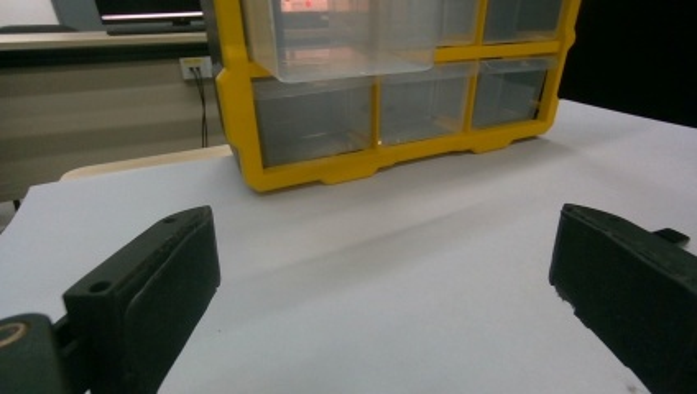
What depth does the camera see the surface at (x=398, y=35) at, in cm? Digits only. 24
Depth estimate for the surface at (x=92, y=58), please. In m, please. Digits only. 1.19
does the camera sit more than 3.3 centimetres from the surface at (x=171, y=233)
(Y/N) Y.
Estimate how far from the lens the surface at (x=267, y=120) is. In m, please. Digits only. 0.31
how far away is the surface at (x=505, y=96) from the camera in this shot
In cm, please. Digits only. 42
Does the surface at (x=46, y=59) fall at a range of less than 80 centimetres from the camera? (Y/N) N.
